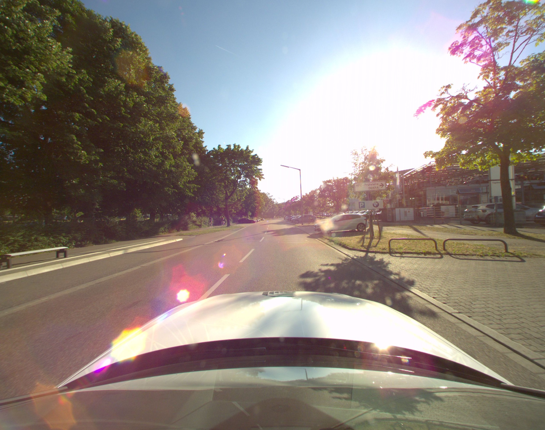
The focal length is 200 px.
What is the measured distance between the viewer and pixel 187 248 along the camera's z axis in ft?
39.1

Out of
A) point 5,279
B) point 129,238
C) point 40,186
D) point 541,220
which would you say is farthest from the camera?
point 129,238

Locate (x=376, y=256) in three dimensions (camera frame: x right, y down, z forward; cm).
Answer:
(361, 150, 733)

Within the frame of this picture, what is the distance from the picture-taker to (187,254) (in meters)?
9.72

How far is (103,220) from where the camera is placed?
17.5 m

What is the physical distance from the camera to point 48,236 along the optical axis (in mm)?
10819

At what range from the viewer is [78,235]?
12197 millimetres

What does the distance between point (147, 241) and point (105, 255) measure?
5.57 m

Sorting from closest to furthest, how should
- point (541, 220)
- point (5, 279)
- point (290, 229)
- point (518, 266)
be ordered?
point (518, 266)
point (5, 279)
point (541, 220)
point (290, 229)

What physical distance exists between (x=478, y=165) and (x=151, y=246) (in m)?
19.4

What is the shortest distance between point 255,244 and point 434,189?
3309 cm

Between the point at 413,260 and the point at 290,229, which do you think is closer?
the point at 413,260

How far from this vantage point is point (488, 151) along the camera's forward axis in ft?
33.4

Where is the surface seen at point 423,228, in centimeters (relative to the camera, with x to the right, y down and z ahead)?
(1099, 106, 1518)

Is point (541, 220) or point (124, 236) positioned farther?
point (124, 236)

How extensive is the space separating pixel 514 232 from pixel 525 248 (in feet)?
13.9

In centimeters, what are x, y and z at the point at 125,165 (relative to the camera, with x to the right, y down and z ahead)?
(-1027, -322, 1385)

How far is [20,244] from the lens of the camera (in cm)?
959

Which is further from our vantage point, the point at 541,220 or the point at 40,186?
the point at 40,186

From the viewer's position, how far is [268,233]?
62.3 ft

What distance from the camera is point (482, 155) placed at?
35.0ft

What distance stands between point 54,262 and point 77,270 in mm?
1743

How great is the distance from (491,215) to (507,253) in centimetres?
1123
